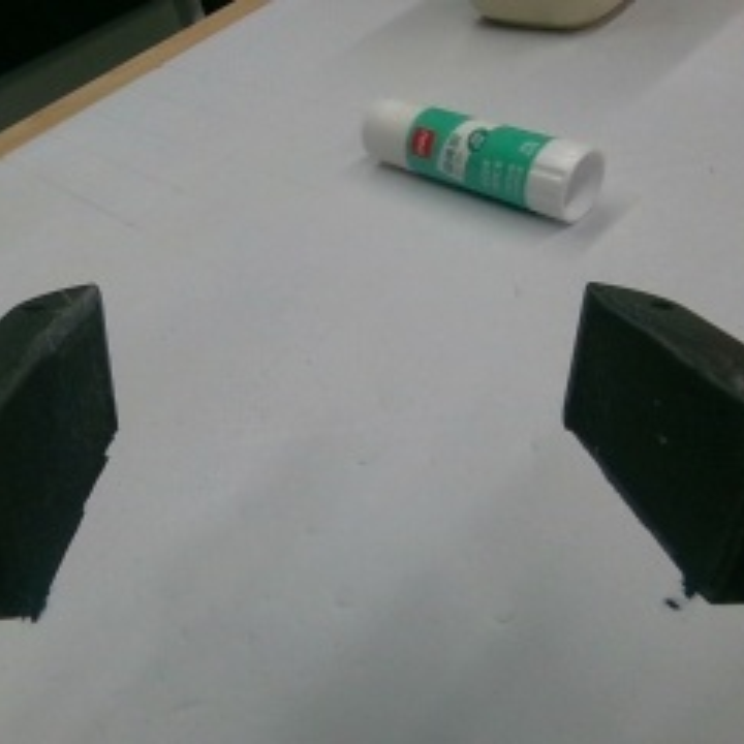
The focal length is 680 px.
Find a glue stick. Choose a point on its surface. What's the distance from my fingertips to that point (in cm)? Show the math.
Where the fingertips would meet: pixel (337, 343), depth ≈ 10.8 cm
Glue stick: pixel (528, 168), depth ≈ 22.8 cm
Ahead = object depth - fingertip depth = 22.8 - 10.8 = 12.0 cm
Right of the fingertips ≈ 7.0 cm
Down from the fingertips ≈ -6.5 cm
Total distance = √(ahead² + right² + down²) = √(12.0² + 7.0² + (-6.5)²) = 15.3 cm
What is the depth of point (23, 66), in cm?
157.0
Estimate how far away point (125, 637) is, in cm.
16.6
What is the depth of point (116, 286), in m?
0.28
